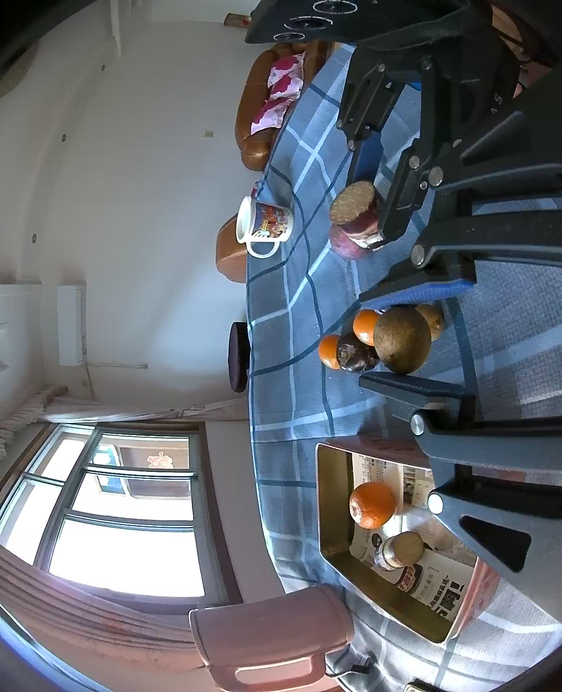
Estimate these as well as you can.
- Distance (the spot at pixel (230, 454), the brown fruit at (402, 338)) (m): 2.07
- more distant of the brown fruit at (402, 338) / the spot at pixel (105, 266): spot at pixel (105, 266)
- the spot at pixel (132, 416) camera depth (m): 2.02
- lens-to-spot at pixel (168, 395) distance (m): 2.48
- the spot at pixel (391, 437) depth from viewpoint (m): 0.22
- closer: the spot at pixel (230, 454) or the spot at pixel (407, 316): spot at pixel (407, 316)
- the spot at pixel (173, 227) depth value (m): 2.21
